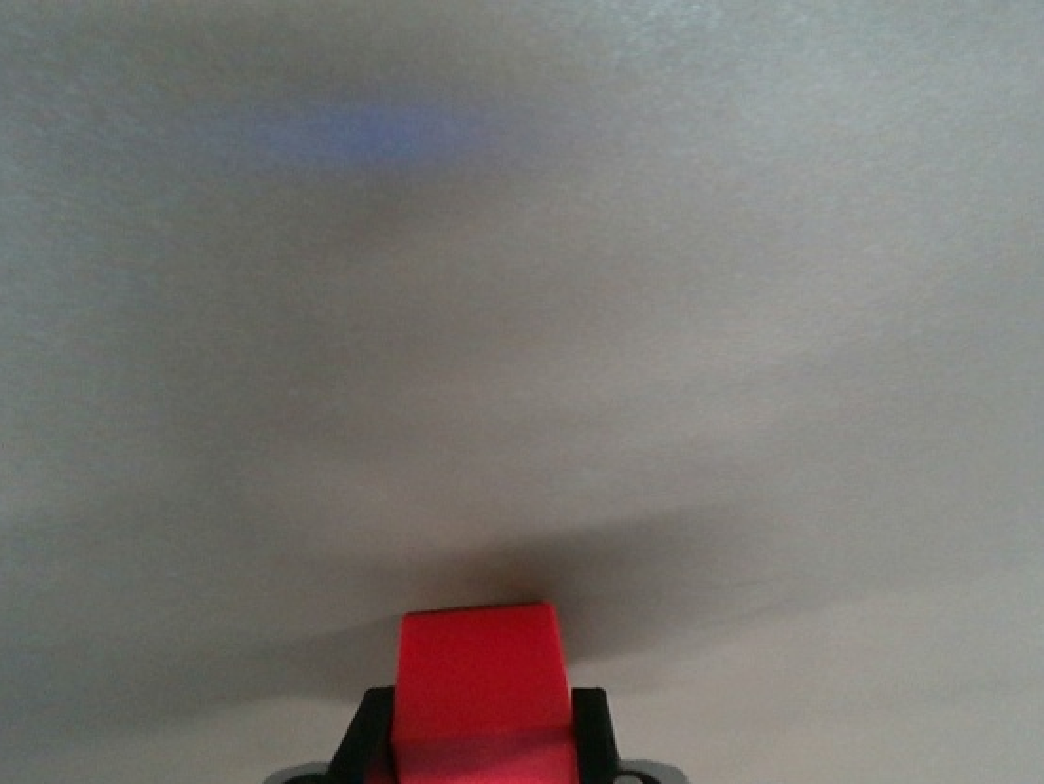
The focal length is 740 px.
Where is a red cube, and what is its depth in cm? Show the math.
Position in the image: (484, 722)
Edge pixels: (392, 732), (572, 717)
Apparent size = √((572 − 392)² + (732 − 717)²) = 181 px
True size ≈ 3.5 cm
Depth = focal length × true size / apparent size = 740 × 3.5 / 181 = 14.3 cm
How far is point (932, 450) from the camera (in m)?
0.163
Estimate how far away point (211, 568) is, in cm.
15.7
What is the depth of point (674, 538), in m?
0.167
